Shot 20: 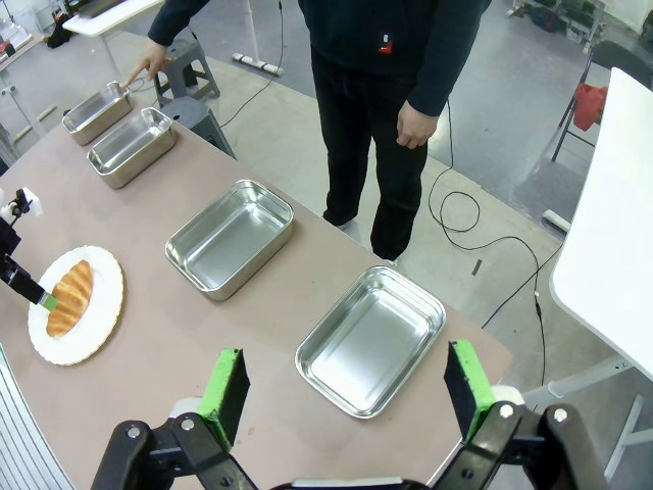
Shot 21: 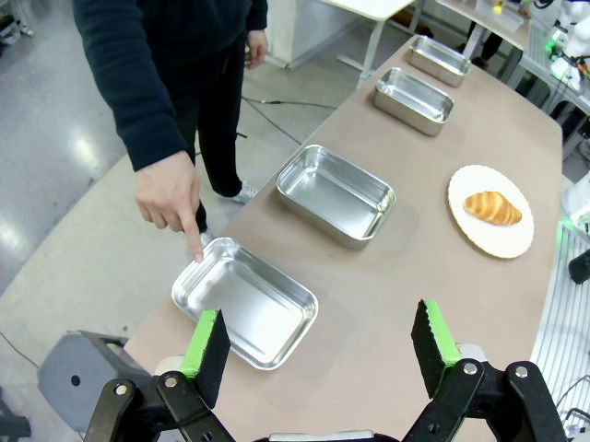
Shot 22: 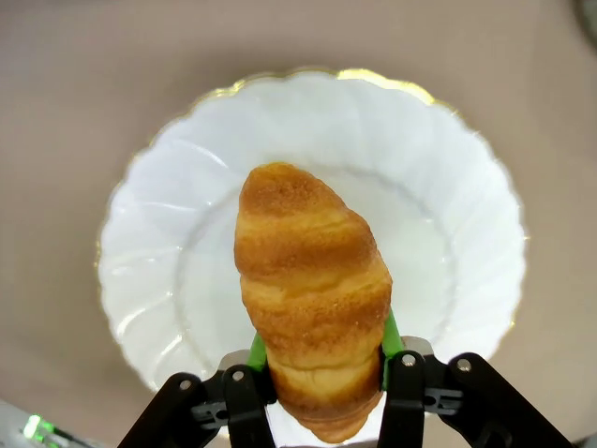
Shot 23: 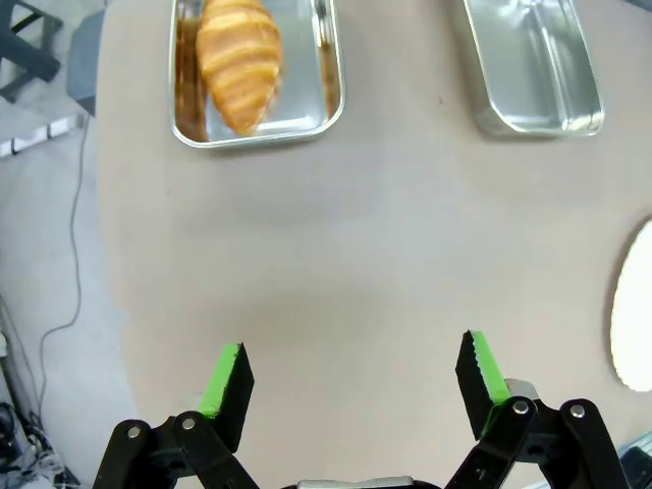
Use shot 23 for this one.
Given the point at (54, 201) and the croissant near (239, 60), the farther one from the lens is the point at (54, 201).
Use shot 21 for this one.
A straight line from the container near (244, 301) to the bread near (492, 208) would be 50 cm long.
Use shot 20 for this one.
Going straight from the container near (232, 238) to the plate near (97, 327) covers 27 cm.
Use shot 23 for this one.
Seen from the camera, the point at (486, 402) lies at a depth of 10 cm.
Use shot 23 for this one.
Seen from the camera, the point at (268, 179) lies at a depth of 30 cm.
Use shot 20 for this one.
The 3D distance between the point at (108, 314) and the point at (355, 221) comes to 127 cm.
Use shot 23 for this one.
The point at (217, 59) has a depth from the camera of 25 cm.
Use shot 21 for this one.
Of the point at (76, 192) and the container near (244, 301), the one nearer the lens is the container near (244, 301).
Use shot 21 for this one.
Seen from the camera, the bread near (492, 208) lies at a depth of 58 cm.
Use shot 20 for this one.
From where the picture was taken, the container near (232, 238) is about 59 cm away.
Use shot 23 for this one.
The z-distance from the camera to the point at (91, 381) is 118 cm.
